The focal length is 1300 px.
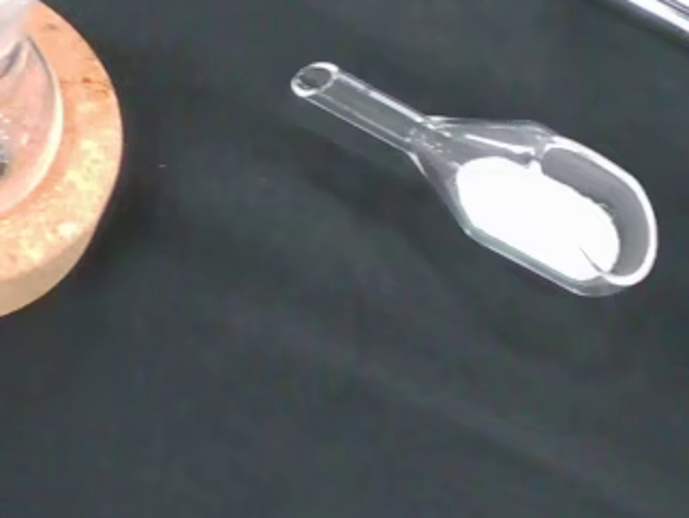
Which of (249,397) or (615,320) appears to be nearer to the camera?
(249,397)

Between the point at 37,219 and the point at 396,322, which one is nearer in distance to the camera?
the point at 37,219

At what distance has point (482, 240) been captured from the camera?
14.05 inches

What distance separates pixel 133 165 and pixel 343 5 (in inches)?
3.29

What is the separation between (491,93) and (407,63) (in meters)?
0.026

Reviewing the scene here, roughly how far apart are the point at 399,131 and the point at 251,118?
4.0 centimetres

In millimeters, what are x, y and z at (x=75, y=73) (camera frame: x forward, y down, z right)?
(303, -44, -63)

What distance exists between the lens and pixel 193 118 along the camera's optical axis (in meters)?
0.343

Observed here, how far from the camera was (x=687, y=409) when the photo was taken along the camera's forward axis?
365mm

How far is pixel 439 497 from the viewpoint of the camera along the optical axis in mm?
329

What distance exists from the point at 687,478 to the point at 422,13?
0.490 ft

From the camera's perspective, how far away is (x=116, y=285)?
1.046ft

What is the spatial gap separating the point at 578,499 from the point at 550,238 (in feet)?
0.228

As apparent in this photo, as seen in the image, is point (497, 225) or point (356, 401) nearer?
point (356, 401)

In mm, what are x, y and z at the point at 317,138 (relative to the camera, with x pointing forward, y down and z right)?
(355, -33, -7)

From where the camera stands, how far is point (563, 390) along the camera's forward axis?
35.3cm

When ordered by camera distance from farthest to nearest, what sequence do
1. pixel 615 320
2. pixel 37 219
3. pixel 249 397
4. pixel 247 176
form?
1. pixel 615 320
2. pixel 247 176
3. pixel 249 397
4. pixel 37 219

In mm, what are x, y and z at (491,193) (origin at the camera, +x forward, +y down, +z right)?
(353, -18, 39)

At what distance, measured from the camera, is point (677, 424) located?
36.2 cm

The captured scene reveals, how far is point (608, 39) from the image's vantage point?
40.4 cm

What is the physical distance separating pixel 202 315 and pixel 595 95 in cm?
14.5

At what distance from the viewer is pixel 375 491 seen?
1.062 feet

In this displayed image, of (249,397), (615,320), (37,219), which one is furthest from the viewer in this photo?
(615,320)
